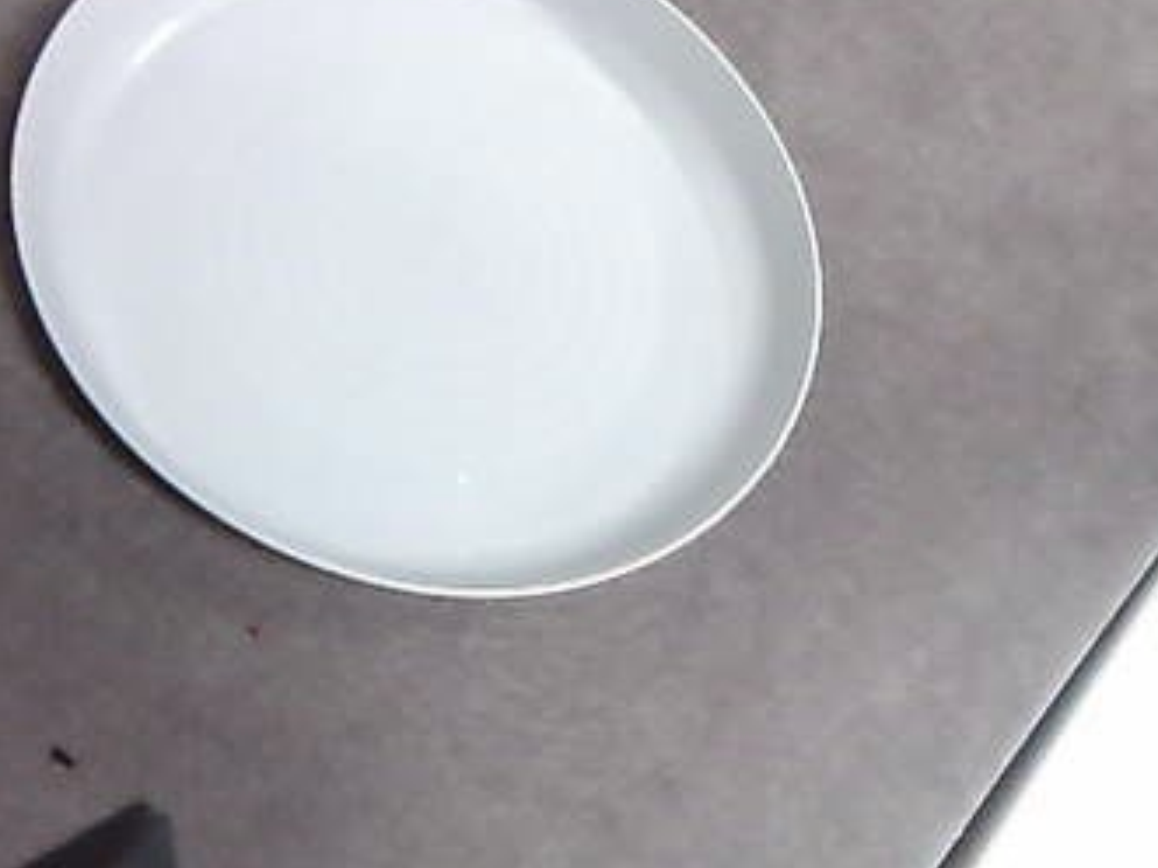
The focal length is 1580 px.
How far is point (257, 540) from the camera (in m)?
0.33
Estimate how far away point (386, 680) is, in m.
0.34
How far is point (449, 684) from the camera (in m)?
0.35
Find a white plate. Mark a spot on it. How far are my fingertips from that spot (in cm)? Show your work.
Where the fingertips would meet: pixel (749, 838), depth ≈ 12.3 cm
White plate: pixel (418, 246), depth ≈ 38.2 cm
Forward = object depth − fingertip depth = 38.2 − 12.3 = 25.9 cm
Right of the fingertips ≈ -7.8 cm
Down from the fingertips ≈ -8.0 cm
Total distance = √(forward² + right² + down²) = √(25.9² + (-7.8)² + (-8.0)²) = 28.2 cm
